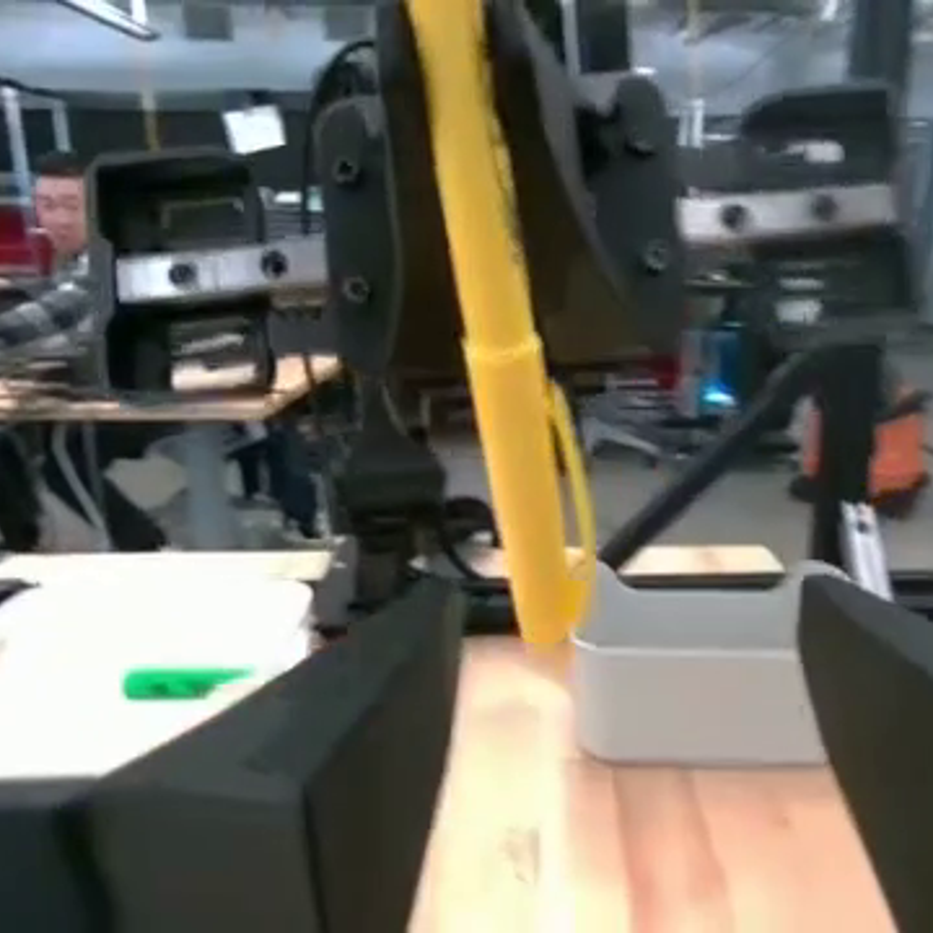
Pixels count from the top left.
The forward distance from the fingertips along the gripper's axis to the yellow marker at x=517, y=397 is 34 millimeters.
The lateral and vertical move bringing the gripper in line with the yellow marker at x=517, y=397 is 17 millimeters left and 21 millimeters up.
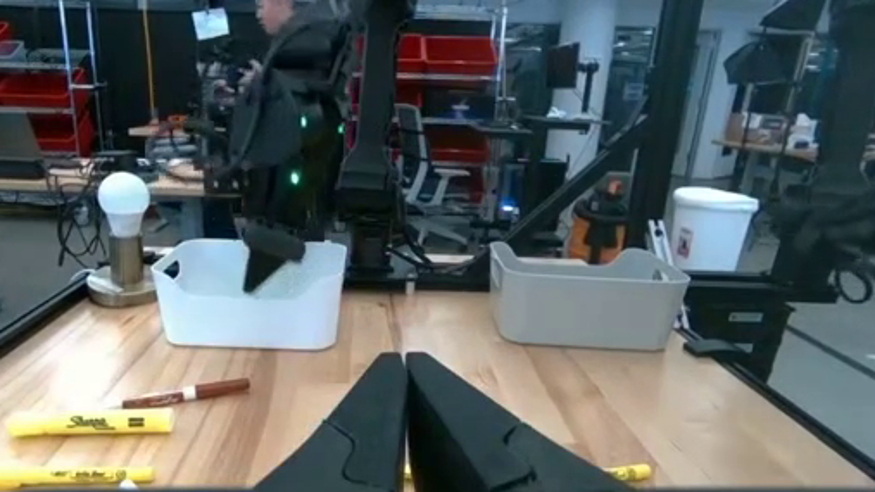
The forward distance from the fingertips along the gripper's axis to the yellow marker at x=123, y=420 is 273 millimeters.
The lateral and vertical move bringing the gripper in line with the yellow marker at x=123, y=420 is 192 millimeters left and 190 millimeters down.
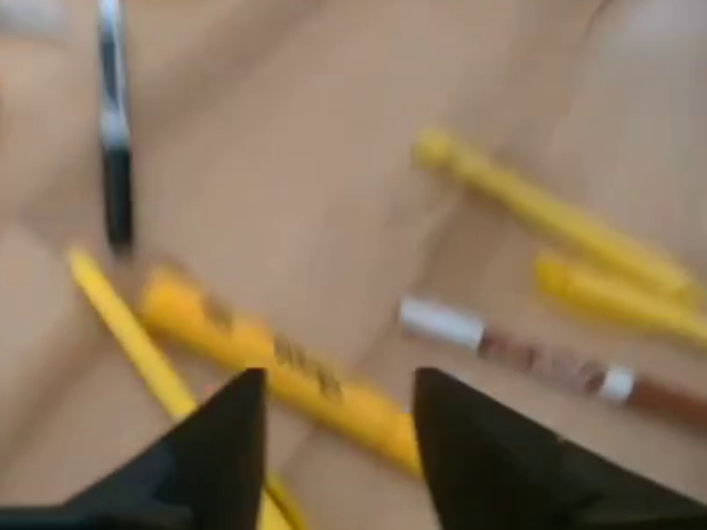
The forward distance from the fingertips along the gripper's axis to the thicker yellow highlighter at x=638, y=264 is 126 millimeters.
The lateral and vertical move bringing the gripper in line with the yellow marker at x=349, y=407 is 8 millimeters right and 42 millimeters down.
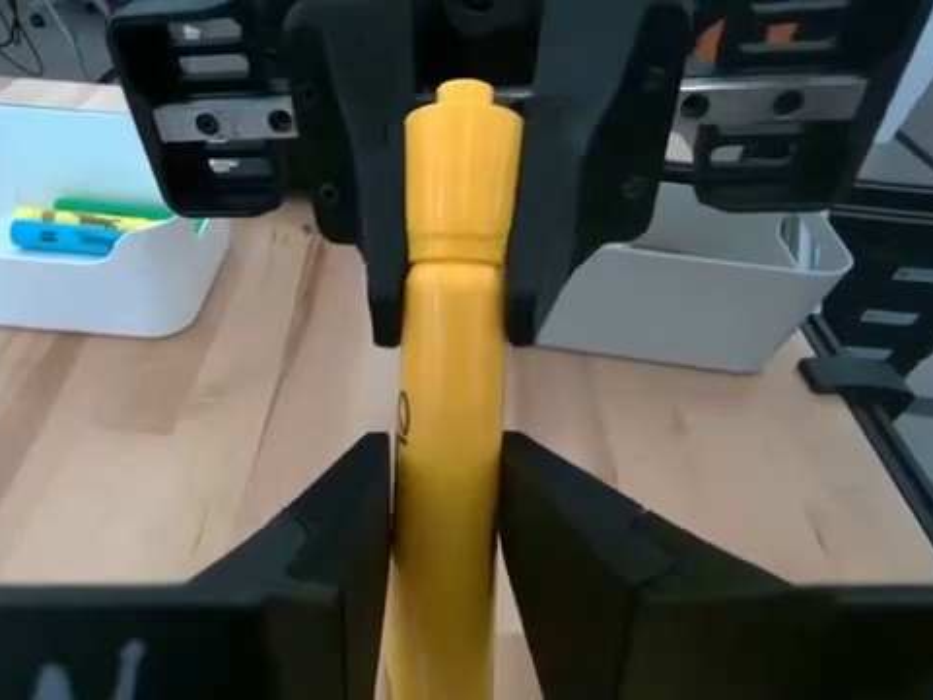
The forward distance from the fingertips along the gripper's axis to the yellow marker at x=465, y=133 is 9 millimeters.
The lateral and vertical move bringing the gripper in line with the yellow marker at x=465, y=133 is 2 millimeters right and 55 millimeters up.
